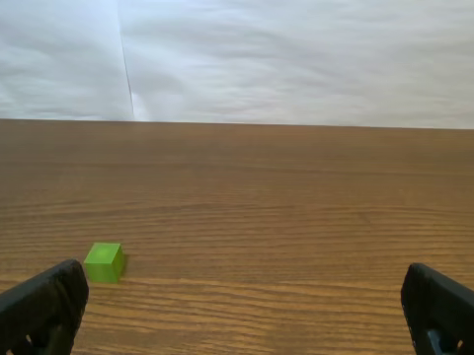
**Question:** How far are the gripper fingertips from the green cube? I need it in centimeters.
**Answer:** 25 cm

